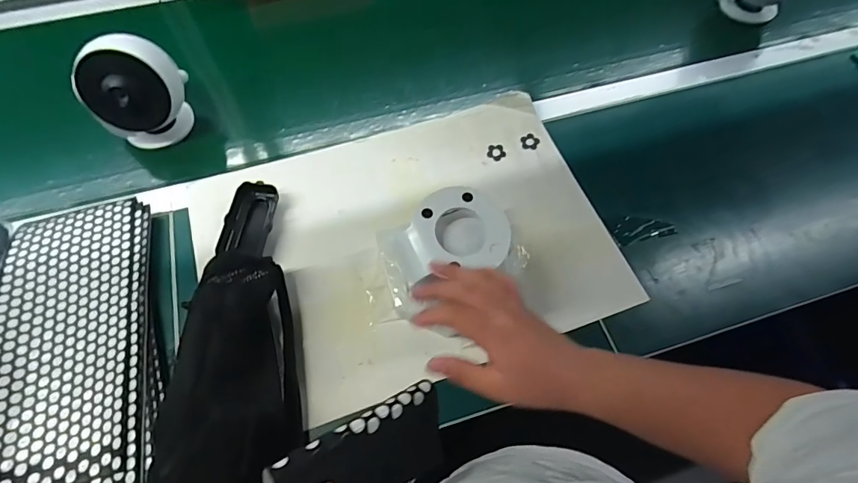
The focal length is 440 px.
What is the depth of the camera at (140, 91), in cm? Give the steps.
Opposite edges: (71, 78), (188, 78)
Physical span ~ 15.7 cm
Span in pixels = 188 - 71 = 117 px
Depth = focal length * physical span / span in pixels = 440 * 15.7 / 117 = 59.0 cm
